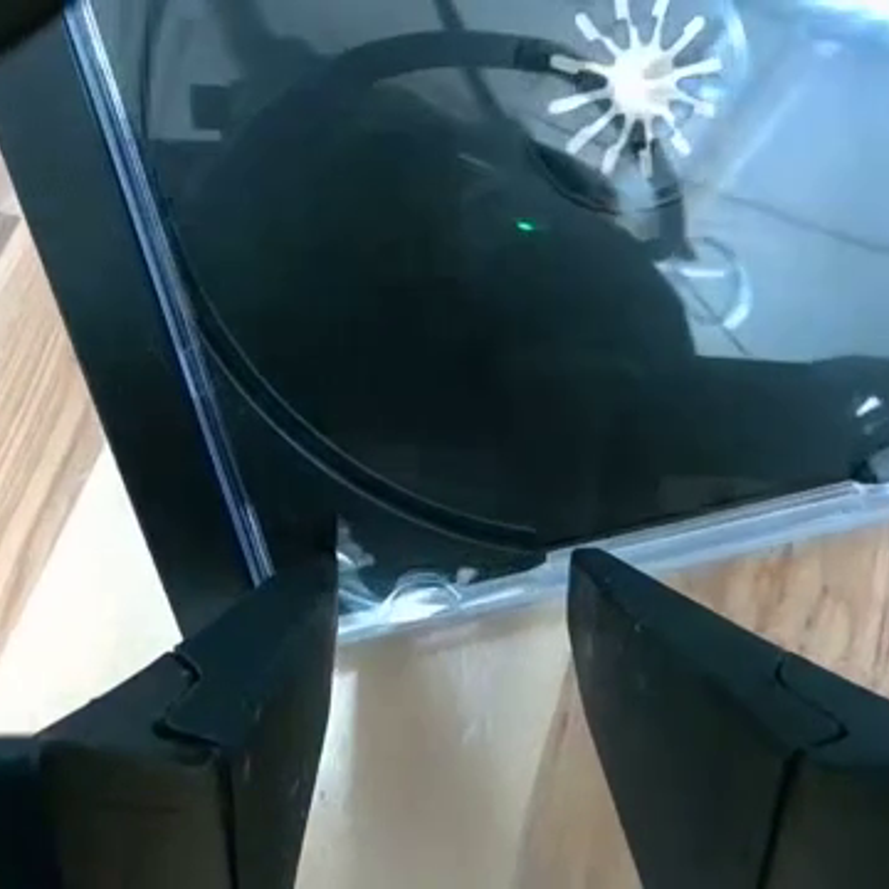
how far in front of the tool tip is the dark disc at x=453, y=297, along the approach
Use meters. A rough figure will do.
0.02 m.
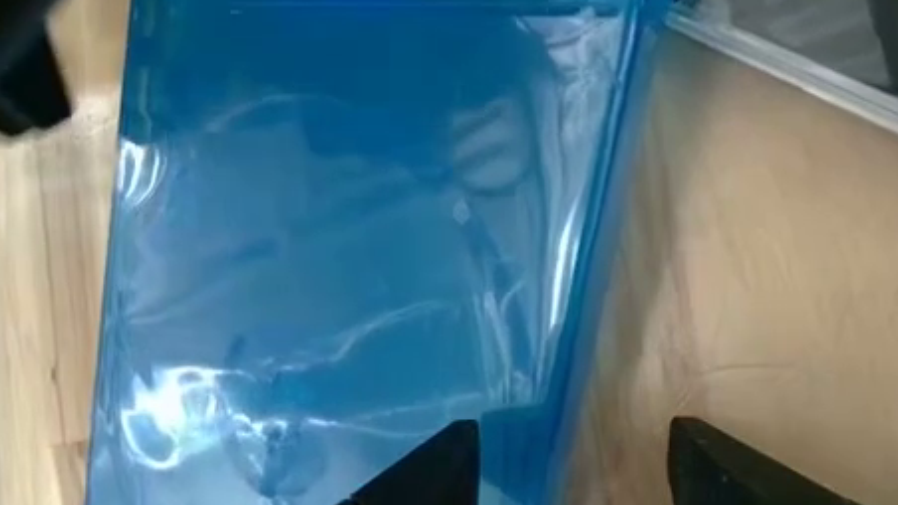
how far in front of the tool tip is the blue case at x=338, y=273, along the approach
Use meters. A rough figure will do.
0.04 m.
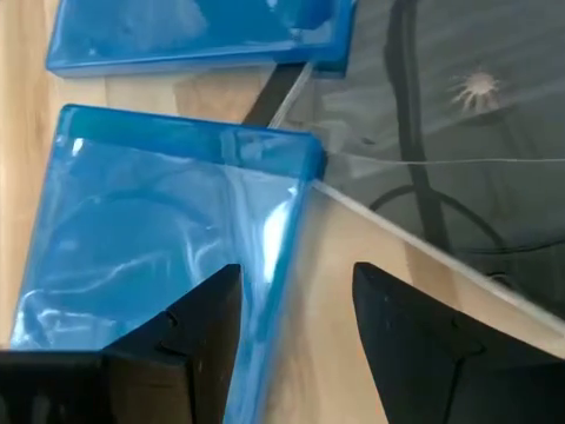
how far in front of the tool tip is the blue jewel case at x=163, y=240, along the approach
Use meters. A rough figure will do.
0.05 m.
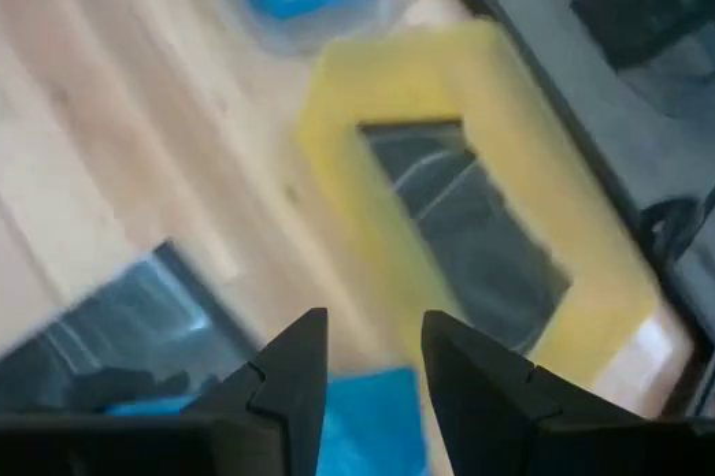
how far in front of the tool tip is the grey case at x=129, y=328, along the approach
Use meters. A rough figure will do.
0.11 m.
